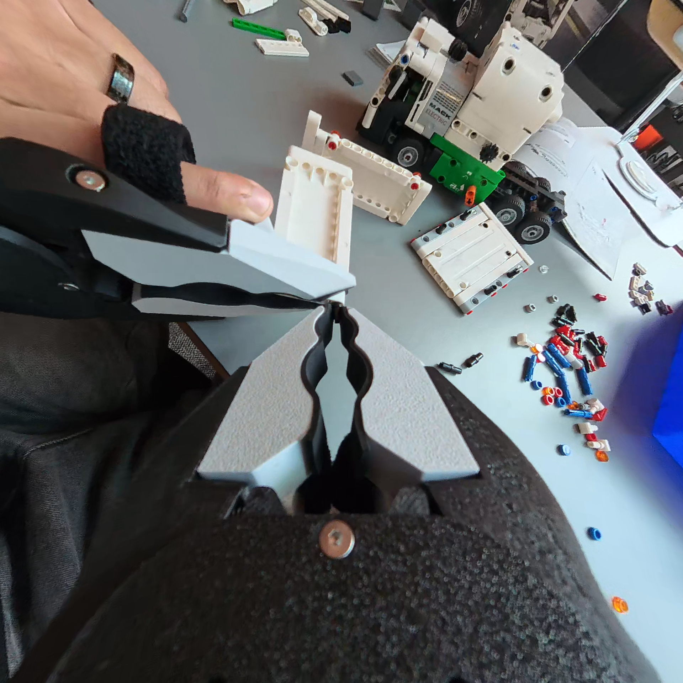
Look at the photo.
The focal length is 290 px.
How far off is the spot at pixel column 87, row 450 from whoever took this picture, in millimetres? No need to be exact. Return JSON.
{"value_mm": 226}
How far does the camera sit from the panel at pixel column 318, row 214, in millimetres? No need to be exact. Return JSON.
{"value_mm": 159}
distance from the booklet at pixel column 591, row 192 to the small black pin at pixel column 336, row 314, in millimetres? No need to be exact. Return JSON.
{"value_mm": 433}
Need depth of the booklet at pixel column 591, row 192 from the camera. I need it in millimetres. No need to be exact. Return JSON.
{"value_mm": 367}
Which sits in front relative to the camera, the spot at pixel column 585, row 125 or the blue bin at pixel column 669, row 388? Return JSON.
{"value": "blue bin at pixel column 669, row 388"}
